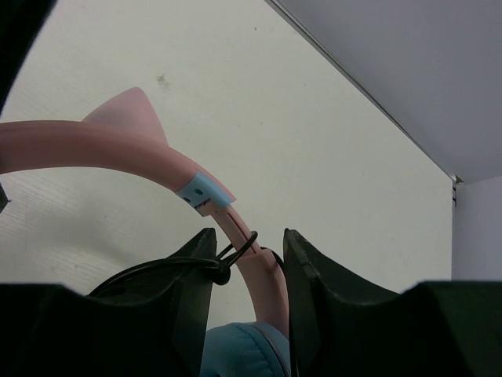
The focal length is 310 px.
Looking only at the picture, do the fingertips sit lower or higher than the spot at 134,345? The fingertips are higher in the picture.
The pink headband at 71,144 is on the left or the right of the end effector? Left for the pink headband at 71,144.
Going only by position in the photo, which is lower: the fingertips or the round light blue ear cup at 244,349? In the photo, the round light blue ear cup at 244,349 appears lower than the fingertips.
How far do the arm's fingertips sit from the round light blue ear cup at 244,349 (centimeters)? I'd put it at 5.4 centimeters.
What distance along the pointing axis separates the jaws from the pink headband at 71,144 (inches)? Looks like 0.4 inches.
